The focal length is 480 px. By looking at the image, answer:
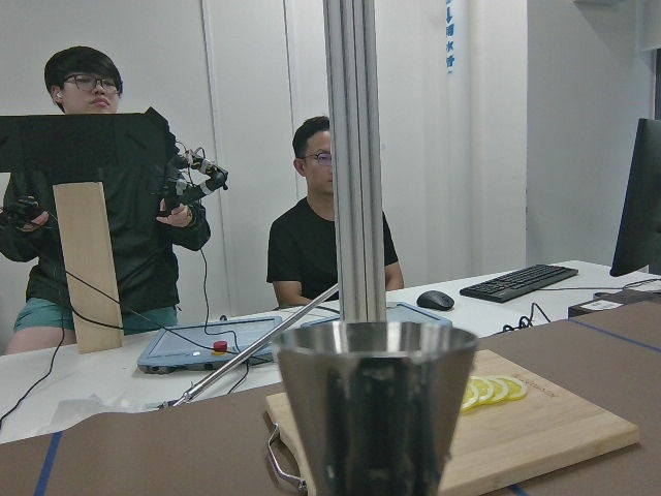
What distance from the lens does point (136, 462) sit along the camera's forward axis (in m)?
0.496

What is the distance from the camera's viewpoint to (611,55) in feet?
8.395

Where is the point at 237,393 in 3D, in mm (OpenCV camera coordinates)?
(-125, 189, 637)

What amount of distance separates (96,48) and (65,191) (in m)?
1.451

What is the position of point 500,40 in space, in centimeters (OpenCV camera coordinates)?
(86.0, -106.7, 243.8)

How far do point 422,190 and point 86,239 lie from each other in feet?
7.254

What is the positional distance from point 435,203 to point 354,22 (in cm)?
242.0

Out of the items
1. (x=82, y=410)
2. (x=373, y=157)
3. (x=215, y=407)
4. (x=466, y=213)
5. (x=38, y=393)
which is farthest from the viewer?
(x=466, y=213)

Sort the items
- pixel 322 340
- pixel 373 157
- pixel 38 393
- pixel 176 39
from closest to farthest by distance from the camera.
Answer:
pixel 322 340 < pixel 373 157 < pixel 38 393 < pixel 176 39

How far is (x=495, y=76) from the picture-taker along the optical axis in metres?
2.495

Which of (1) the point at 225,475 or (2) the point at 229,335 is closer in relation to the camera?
(1) the point at 225,475

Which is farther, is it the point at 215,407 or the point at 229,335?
the point at 229,335

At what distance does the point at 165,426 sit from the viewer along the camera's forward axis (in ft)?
1.853

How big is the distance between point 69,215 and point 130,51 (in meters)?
1.497

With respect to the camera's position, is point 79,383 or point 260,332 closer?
point 79,383

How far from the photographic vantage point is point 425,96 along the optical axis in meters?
2.898

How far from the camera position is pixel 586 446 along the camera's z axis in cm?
45.3

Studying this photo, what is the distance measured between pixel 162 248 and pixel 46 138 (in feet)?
1.751

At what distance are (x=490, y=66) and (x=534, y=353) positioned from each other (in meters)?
2.187

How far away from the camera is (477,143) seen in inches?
104.04

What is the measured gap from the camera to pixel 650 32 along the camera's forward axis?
8.465 feet

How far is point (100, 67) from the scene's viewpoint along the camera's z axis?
4.495 ft

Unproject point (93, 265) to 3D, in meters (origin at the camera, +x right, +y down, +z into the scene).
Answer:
(-0.551, 0.033, 1.114)
